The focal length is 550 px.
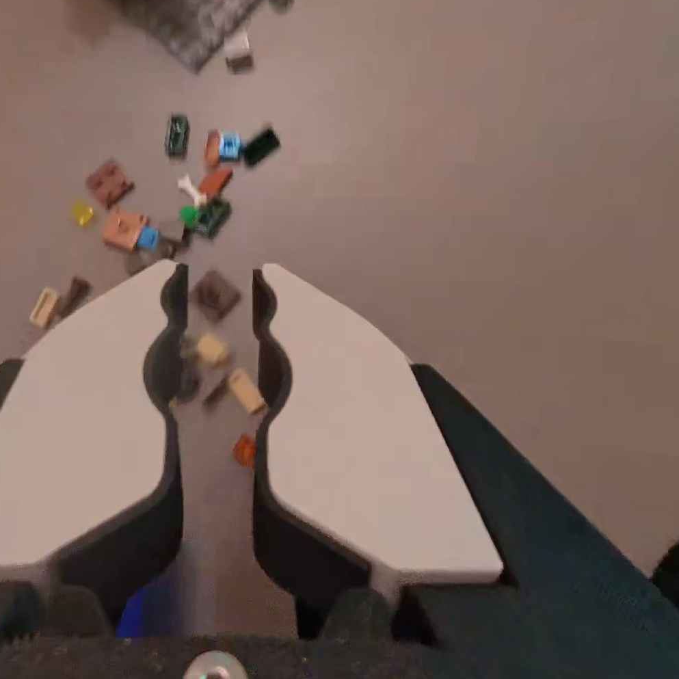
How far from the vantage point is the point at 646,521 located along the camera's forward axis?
0.209 metres

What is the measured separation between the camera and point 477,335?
0.703 feet

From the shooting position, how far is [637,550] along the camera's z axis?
207 mm

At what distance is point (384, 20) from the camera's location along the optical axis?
0.744ft

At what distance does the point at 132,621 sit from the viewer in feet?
0.574

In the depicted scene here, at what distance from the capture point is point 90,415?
7.7 centimetres

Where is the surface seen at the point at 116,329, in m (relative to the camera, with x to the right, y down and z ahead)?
(-0.041, -0.002, 0.094)

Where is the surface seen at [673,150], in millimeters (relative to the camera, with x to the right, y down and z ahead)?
(113, -68, 221)

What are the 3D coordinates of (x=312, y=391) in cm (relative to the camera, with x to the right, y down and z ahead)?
(-0.6, 0.8, 9.0)

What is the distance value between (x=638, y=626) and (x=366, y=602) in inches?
1.13

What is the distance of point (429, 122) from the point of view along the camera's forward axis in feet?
0.730

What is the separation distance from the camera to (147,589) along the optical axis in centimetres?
20.5

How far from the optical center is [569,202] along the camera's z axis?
0.719 feet
